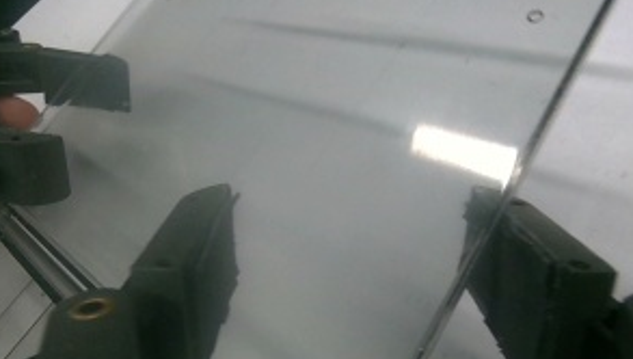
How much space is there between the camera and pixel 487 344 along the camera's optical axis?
0.382ft

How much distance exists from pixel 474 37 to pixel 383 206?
81 millimetres

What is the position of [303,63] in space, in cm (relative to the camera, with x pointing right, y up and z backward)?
(-0.6, 5.2, -21.7)

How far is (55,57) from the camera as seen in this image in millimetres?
203

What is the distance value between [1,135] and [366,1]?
0.538 ft

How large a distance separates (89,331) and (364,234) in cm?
9.9

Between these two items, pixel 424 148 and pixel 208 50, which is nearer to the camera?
pixel 424 148

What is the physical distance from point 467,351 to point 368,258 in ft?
0.129

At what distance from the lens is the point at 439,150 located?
0.154 meters

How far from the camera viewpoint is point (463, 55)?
181 millimetres

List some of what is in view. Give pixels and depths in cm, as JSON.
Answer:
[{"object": "lid", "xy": [314, 165], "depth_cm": 17.5}]

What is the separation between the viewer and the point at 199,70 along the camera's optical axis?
248mm

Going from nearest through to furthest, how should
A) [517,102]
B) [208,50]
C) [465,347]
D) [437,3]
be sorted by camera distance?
[465,347]
[517,102]
[437,3]
[208,50]

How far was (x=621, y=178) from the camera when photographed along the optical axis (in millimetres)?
130

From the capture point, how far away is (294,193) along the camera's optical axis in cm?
17.1

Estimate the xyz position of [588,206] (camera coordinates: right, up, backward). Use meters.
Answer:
(0.075, -0.008, -0.128)

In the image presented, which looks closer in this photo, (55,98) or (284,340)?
(284,340)

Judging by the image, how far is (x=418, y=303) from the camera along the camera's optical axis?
0.116m
